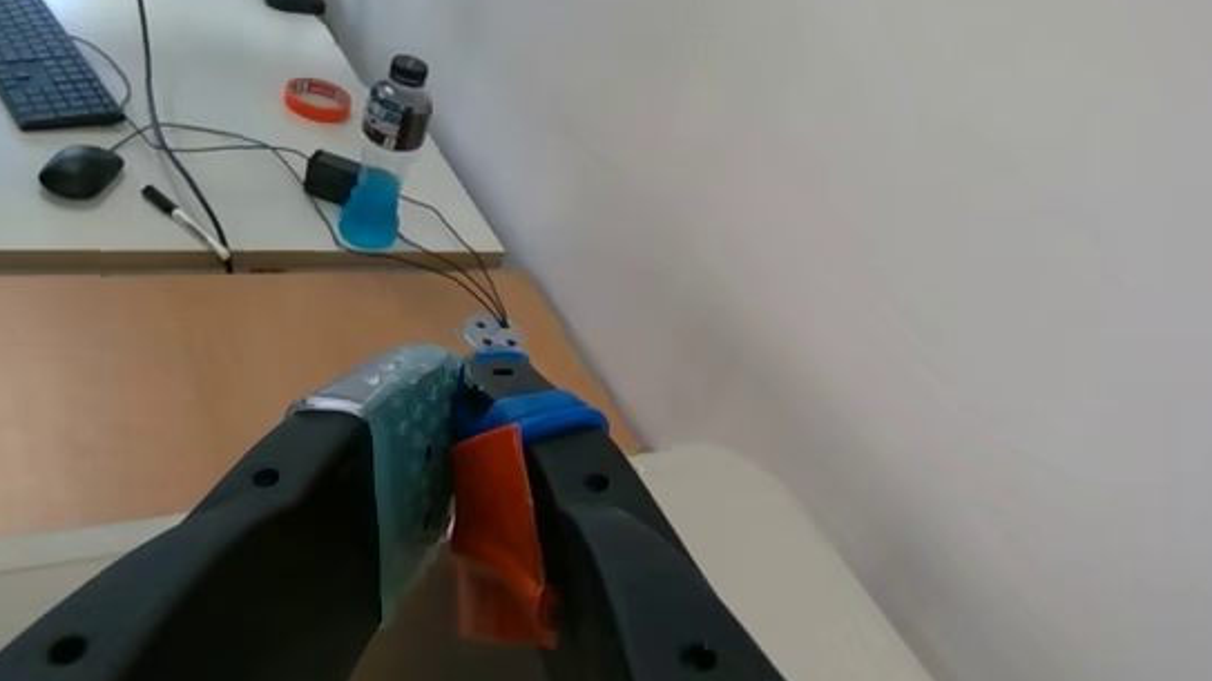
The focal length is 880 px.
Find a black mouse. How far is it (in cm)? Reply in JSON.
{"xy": [79, 173], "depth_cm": 89.9}
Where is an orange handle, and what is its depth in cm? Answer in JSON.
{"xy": [496, 541], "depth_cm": 10.6}
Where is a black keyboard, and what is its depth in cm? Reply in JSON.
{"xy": [23, 41], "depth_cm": 106.0}
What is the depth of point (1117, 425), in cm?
54.7
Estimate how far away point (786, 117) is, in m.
0.75
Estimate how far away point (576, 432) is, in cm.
10.6
